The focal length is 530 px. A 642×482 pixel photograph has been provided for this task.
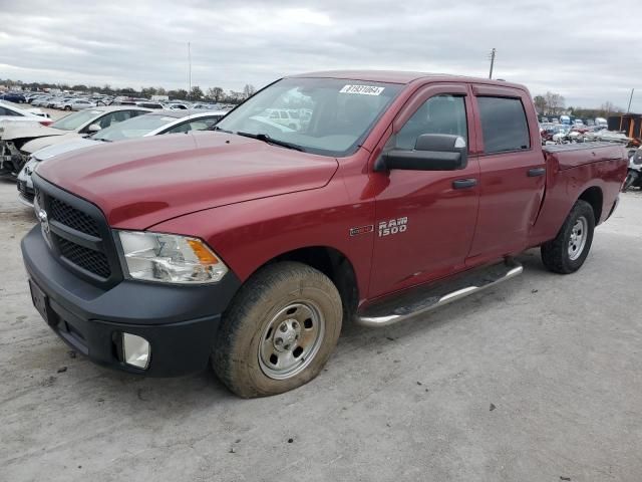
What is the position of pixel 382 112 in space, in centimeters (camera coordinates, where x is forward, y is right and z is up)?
(340, 40, 82)

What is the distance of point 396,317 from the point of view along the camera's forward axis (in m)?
3.53

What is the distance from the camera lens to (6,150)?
28.9 feet

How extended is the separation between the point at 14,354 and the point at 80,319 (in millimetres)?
1192

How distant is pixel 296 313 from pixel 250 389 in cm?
49

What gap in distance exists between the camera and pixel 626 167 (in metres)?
6.11

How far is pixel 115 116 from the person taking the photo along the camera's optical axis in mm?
9289

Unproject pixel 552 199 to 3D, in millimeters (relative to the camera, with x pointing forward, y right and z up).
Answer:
(4934, 2160, 389)

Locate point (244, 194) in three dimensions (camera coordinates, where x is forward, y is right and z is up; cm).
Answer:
(271, -39, 24)

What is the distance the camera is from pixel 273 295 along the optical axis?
283 cm

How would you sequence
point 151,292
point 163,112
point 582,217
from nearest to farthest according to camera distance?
1. point 151,292
2. point 582,217
3. point 163,112

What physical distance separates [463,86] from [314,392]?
8.24 feet

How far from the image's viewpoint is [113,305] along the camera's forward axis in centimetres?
250

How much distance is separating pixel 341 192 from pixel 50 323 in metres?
1.79

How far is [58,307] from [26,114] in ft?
31.5

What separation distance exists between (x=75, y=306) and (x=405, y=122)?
226 cm

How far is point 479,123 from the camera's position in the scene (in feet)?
13.4

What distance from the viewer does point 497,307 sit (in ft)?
15.6

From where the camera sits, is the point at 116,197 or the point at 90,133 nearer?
the point at 116,197

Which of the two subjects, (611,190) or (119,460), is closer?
(119,460)

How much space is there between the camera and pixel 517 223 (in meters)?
4.54

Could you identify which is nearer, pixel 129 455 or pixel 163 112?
pixel 129 455

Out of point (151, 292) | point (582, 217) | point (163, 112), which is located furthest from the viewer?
point (163, 112)
